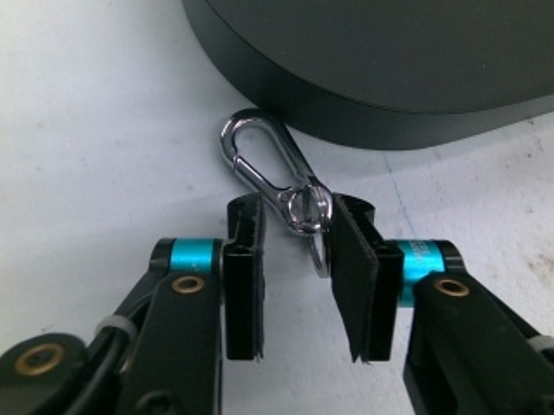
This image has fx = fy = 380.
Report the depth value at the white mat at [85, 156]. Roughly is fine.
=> 12 cm from the camera.
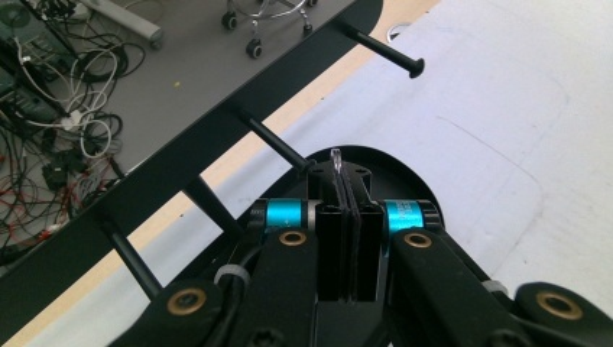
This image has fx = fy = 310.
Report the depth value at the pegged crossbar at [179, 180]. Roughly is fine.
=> 13 cm from the camera.
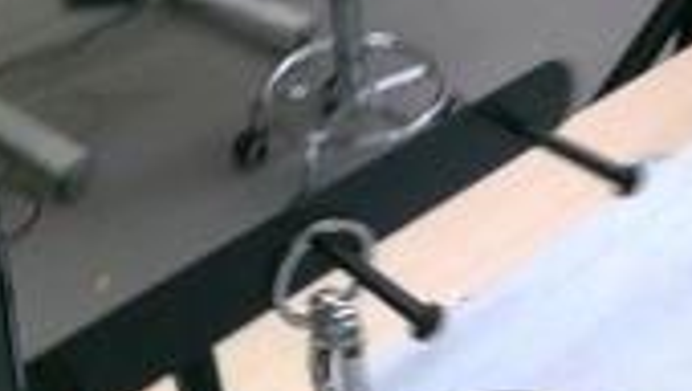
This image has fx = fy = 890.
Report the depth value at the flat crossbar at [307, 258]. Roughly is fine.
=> 21 cm from the camera.
